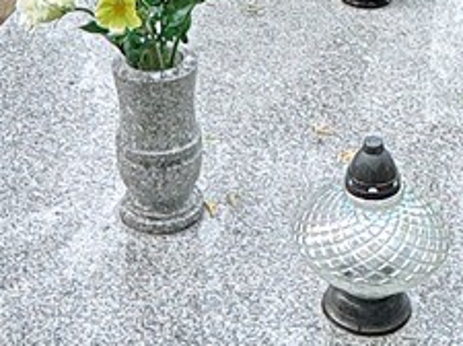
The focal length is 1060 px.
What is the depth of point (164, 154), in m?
1.65
